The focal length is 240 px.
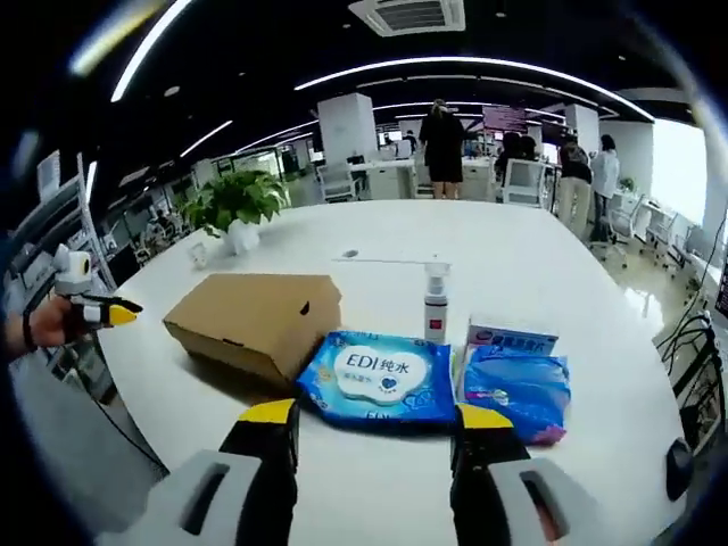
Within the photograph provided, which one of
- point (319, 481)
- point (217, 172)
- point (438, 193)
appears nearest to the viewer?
point (319, 481)

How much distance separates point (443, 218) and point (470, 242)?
0.226m

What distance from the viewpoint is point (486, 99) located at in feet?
13.319

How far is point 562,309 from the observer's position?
13.23 inches

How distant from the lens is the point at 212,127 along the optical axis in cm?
344.0

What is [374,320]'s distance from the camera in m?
0.392

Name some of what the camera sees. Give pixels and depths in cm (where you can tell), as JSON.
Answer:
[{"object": "white table", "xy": [592, 296]}, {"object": "blue wipes pack", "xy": [381, 375], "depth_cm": 26.0}]

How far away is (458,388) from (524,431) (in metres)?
0.090

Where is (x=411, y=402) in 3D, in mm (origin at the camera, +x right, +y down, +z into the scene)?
(38, 113, 227)

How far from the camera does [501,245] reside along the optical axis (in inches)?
22.36

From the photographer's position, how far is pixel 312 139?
506.5 cm

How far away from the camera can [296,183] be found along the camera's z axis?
453.7cm

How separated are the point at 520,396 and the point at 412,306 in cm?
24.6

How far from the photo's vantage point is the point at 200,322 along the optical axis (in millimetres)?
287

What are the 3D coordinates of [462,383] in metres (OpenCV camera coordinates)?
(0.089, 0.093, 0.219)

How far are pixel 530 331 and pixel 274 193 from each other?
32.65 inches

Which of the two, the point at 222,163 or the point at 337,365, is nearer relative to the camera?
the point at 337,365

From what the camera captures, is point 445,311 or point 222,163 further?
point 222,163
